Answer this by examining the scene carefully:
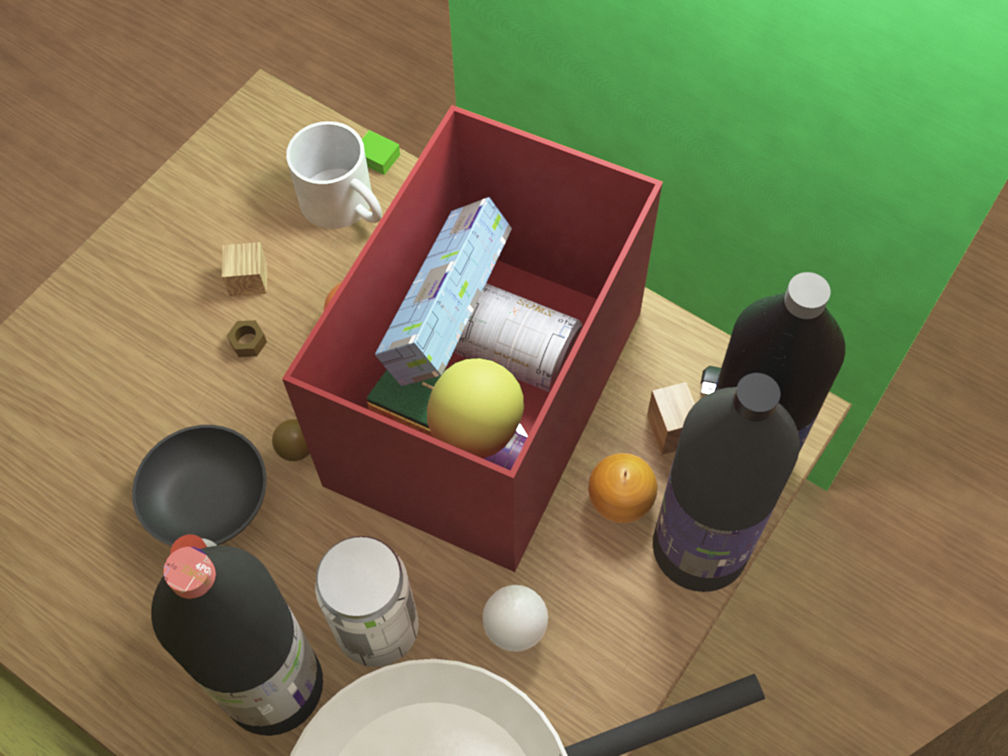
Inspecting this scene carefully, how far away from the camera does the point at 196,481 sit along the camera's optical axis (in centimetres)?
115.9

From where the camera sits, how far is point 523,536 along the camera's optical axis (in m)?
1.084

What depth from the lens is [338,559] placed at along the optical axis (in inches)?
38.45

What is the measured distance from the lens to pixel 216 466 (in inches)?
45.91

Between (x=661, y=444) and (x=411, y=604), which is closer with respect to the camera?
(x=411, y=604)

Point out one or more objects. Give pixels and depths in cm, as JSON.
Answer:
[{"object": "mug", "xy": [328, 162], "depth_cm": 131.4}, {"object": "bottle", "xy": [237, 637], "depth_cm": 84.2}]

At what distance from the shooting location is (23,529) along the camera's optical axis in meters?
1.144

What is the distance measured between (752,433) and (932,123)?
2.134 feet

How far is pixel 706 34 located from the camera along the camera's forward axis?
4.790 feet

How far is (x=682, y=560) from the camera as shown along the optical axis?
1.058m

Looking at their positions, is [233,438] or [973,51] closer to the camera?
[233,438]

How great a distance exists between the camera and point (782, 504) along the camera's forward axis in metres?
1.145

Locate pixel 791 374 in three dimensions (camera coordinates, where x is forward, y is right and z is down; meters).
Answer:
(0.929, 0.217, -0.003)

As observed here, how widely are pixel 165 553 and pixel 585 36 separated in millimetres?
868

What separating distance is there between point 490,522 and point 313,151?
0.480 metres

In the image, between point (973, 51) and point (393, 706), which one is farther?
point (973, 51)

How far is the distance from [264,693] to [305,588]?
18.2 cm

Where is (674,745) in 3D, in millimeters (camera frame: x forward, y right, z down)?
(1954, 271, 583)
